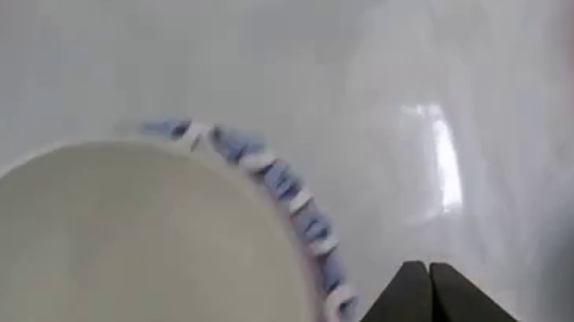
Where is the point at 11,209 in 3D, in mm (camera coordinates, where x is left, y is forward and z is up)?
(98, 201, -18)

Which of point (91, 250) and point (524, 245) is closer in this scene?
point (91, 250)

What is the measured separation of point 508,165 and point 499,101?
4.1 centimetres

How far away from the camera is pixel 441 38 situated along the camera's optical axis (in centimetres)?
31.7

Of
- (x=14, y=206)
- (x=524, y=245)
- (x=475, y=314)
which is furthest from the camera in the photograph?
(x=524, y=245)

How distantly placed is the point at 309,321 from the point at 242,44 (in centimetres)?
19.9

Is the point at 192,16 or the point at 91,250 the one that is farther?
the point at 192,16

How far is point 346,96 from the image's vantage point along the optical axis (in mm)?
316

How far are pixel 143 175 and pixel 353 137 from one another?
144 millimetres

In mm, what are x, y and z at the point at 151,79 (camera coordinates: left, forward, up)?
(81, 336, 50)

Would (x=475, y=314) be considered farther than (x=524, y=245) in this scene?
No

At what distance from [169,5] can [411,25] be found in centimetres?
15.4

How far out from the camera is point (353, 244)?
29.3 cm

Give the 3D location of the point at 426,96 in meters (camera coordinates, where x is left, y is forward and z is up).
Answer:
(-0.087, 0.309, 0.040)

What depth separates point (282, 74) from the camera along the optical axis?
0.33m

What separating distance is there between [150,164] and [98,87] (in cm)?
16.1

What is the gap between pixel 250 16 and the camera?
33.7 centimetres

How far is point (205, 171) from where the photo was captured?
197mm

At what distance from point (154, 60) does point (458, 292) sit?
0.951 feet

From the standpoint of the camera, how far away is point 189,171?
19.8 centimetres

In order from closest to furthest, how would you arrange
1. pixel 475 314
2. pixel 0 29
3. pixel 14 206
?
1. pixel 475 314
2. pixel 14 206
3. pixel 0 29

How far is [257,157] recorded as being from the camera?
0.24 m

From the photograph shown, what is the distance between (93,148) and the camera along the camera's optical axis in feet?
0.64
